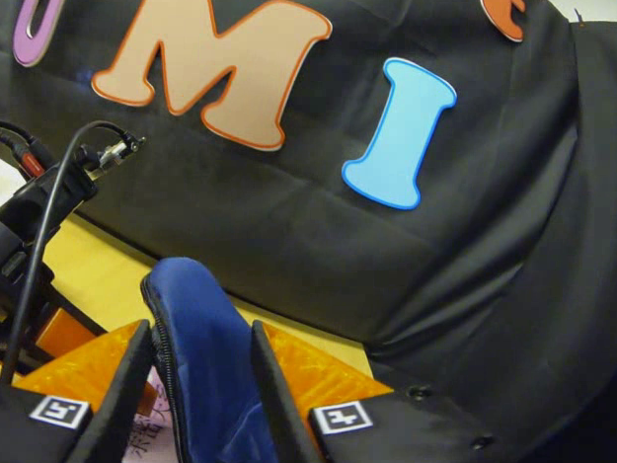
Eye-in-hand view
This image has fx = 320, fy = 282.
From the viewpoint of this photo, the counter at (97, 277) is 46 cm away.
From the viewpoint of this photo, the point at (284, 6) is 40 cm away.
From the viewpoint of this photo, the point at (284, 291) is 65 cm away.
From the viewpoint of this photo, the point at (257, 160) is 53 cm away.
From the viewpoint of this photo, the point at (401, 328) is 70 cm away.
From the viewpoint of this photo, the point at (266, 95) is 48 cm away.
